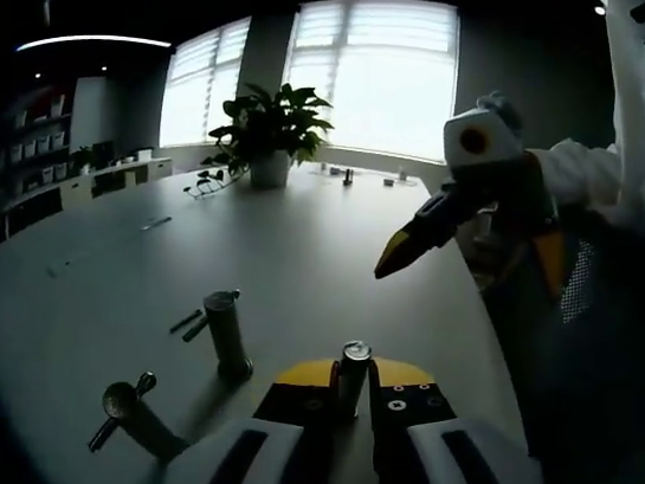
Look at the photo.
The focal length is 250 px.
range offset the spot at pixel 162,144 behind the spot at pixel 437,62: 1480 millimeters
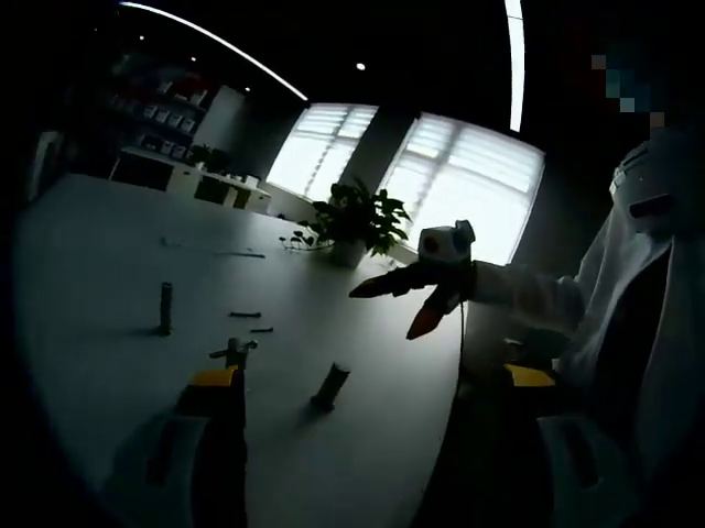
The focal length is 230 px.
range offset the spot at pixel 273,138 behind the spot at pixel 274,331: 3550 millimeters
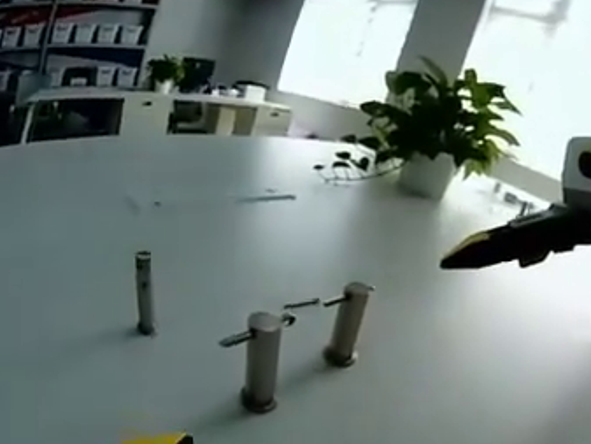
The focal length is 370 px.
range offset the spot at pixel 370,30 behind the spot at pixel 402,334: 2902 millimeters
